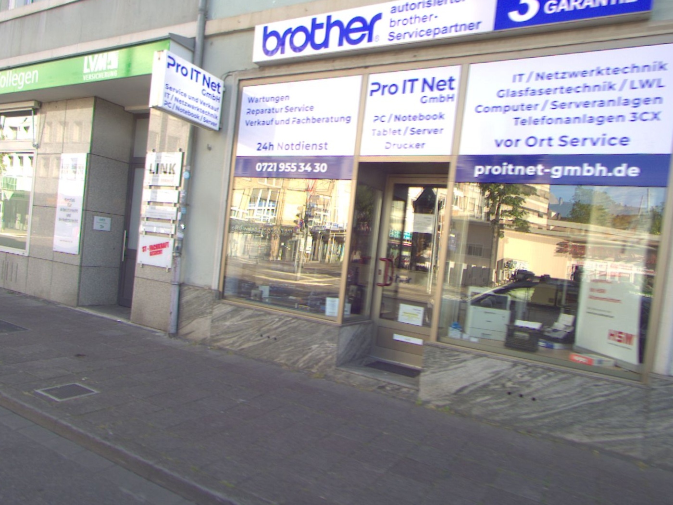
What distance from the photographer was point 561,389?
4074 mm

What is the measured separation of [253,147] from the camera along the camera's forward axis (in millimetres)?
5935

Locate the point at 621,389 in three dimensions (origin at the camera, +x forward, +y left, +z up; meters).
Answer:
(3.87, -2.30, -1.07)

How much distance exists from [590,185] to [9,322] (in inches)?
269

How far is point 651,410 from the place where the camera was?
12.3 feet

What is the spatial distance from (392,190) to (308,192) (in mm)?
2516

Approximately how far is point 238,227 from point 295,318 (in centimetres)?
160

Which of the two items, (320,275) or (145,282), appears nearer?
(145,282)

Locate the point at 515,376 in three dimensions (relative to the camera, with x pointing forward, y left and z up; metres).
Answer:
(4.24, -1.59, -1.06)

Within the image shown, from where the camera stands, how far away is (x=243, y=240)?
6383mm

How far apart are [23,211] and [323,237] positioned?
17.5 feet

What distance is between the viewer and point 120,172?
792cm

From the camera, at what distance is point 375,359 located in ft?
19.1

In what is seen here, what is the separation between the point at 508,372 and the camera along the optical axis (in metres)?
4.27

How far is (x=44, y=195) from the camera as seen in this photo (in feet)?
26.2

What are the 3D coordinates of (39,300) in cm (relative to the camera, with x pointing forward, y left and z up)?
(783, 502, -79)

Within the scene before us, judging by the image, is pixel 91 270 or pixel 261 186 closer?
pixel 261 186

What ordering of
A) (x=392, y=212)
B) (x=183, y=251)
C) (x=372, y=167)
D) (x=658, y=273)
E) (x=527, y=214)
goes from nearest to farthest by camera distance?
(x=658, y=273) < (x=372, y=167) < (x=392, y=212) < (x=183, y=251) < (x=527, y=214)

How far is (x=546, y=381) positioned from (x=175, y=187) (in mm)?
5019

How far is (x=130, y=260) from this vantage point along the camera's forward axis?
7949mm

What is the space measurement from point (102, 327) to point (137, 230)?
2.13m

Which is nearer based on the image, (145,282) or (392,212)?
(392,212)

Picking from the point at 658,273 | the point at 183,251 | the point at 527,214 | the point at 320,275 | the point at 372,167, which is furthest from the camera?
the point at 527,214
